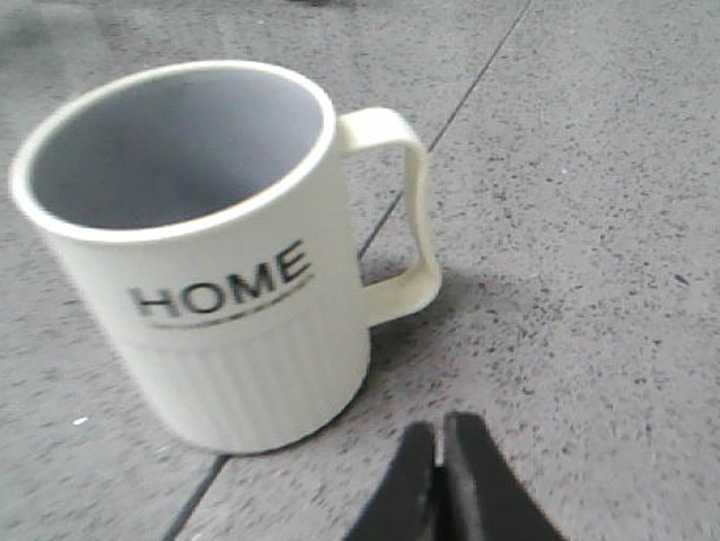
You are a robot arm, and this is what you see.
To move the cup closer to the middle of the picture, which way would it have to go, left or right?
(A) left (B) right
(B) right
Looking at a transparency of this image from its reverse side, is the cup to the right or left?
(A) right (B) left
(A) right
